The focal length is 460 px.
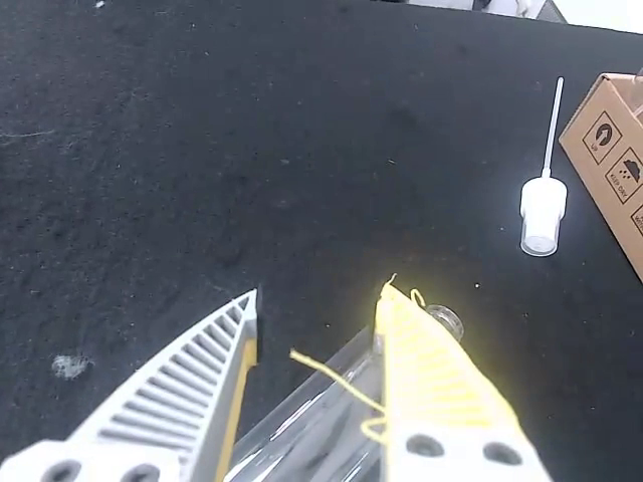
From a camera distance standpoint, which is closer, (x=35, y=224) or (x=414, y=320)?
(x=414, y=320)

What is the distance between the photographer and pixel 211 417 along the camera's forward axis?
0.285 feet

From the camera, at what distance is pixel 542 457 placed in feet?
0.61

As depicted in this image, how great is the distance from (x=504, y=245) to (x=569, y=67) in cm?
21.7

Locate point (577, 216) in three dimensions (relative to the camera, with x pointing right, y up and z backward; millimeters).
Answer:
(159, 11, -273)

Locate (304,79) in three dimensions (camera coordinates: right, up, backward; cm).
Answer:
(-0.3, 11.2, -32.8)

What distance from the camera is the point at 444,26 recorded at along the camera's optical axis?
1.302ft

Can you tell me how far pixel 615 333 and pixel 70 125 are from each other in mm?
318

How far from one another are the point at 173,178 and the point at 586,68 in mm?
346

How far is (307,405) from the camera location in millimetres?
188

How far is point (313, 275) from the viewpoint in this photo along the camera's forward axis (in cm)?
22.7

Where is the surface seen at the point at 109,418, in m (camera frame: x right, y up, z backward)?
(-0.036, -0.033, -0.083)

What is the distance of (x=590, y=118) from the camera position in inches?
10.91

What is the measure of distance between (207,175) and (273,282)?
8.0 centimetres

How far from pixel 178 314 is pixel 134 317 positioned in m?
0.02

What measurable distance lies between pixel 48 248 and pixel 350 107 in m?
0.20

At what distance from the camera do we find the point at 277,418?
185 mm

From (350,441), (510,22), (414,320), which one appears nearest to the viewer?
(414,320)

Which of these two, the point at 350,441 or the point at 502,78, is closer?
the point at 350,441

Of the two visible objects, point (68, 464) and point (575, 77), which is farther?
point (575, 77)

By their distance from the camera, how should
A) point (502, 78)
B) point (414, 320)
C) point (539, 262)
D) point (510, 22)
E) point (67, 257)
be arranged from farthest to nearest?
point (510, 22), point (502, 78), point (539, 262), point (67, 257), point (414, 320)

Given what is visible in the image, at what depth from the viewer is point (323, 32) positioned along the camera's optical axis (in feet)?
1.21

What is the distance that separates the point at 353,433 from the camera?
180 millimetres
